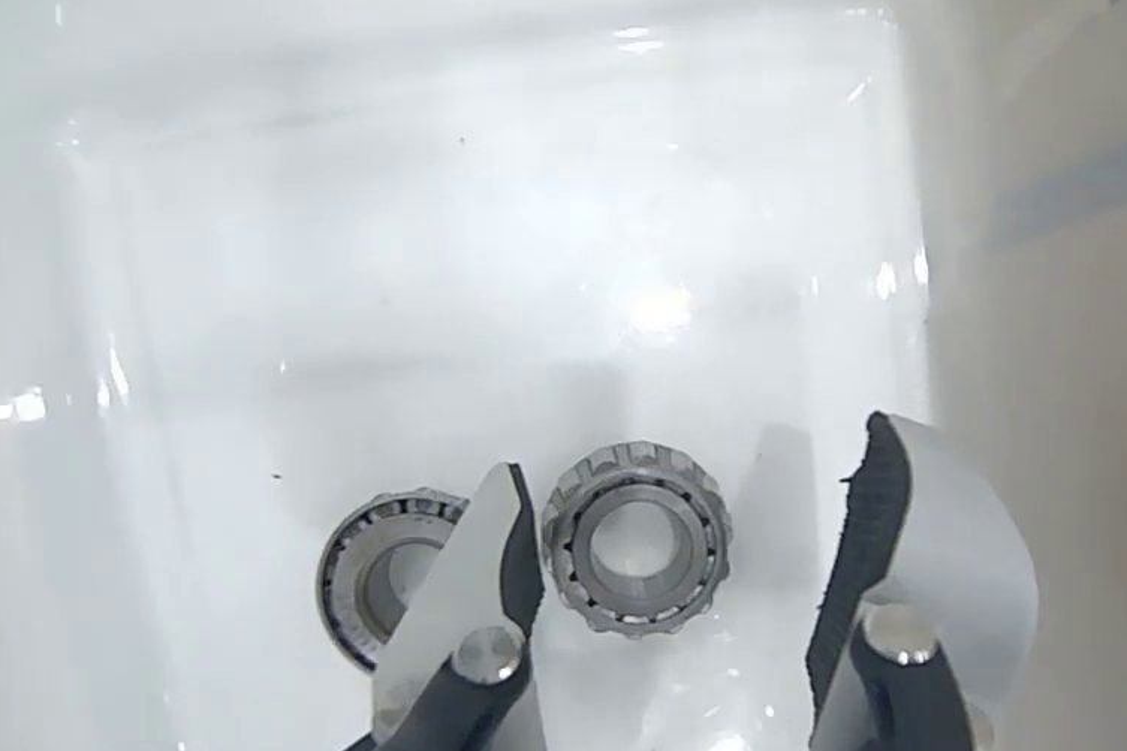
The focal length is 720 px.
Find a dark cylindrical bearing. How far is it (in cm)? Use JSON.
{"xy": [633, 525], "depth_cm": 14.4}
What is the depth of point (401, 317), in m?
0.142
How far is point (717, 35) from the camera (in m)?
0.137
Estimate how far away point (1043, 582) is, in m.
0.130
